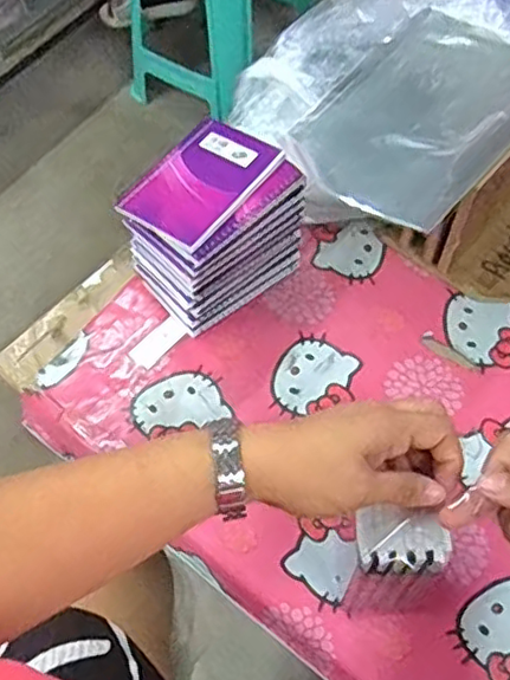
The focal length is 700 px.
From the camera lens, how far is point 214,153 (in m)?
0.623

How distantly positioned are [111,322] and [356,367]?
0.231 m

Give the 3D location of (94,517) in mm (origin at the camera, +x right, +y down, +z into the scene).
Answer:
(-85, 94, 366)

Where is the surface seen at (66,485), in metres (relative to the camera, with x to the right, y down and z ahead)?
(-0.100, 0.077, 0.368)

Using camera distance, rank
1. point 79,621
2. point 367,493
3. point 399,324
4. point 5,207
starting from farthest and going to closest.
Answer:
1. point 5,207
2. point 399,324
3. point 79,621
4. point 367,493

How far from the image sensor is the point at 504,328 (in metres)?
0.656

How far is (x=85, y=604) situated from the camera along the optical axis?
601 millimetres

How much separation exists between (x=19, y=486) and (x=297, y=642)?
0.275 meters

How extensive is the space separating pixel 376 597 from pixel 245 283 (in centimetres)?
29.9

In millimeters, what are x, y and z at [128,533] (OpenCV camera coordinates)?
(-69, 106, 376)

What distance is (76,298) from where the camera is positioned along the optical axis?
67.3cm

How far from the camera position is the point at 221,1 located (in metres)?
1.613

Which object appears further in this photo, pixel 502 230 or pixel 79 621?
pixel 502 230

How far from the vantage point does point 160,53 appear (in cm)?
177.8

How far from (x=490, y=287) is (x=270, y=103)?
275mm

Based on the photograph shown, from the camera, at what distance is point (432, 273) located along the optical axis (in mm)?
687

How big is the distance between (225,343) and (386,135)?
0.235 m

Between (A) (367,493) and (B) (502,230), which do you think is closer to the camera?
(A) (367,493)

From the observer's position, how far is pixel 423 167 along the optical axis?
615 mm

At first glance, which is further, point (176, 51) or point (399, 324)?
point (176, 51)

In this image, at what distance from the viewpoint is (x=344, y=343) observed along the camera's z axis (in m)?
0.650

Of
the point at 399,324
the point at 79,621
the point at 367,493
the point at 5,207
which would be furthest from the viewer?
the point at 5,207

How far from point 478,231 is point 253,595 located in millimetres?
405
